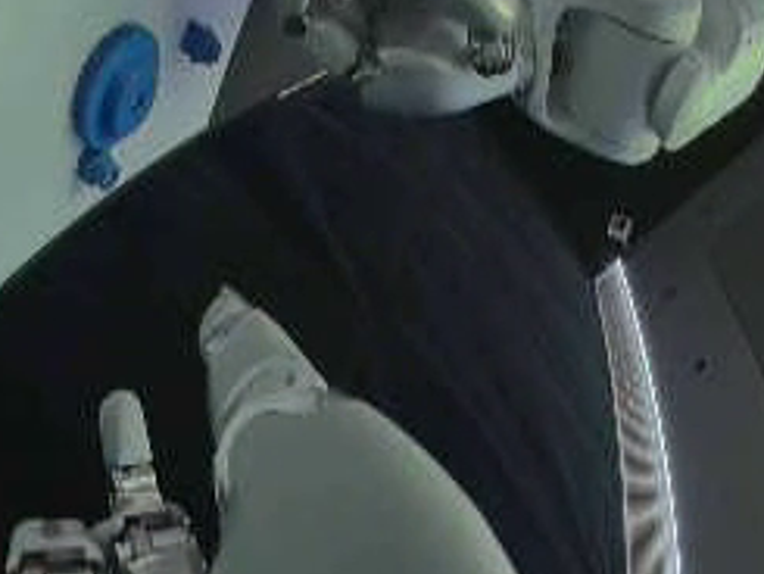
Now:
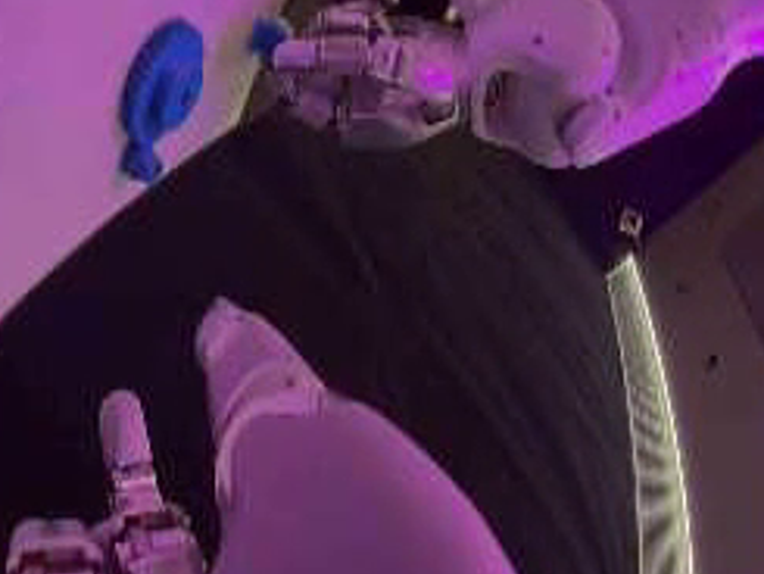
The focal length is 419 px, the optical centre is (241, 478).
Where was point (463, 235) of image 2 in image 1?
[447, 238]
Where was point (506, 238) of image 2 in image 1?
[492, 241]
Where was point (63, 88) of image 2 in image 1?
[9, 98]
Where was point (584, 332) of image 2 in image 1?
[571, 334]
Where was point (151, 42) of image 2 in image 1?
[100, 47]
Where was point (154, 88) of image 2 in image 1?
[105, 94]
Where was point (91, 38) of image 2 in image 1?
[36, 47]
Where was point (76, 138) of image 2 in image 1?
[26, 147]
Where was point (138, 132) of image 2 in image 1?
[93, 138]
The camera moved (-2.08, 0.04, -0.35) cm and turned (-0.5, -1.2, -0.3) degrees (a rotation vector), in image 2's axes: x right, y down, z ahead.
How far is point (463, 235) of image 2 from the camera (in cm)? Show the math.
In image 1: (447, 238)
Lens distortion: too large to triangulate
Depth by eye ≈ 112.8 cm
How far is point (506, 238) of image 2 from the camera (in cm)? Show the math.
In image 1: (492, 241)
Lens distortion: too large to triangulate
Depth by eye ≈ 125.3 cm
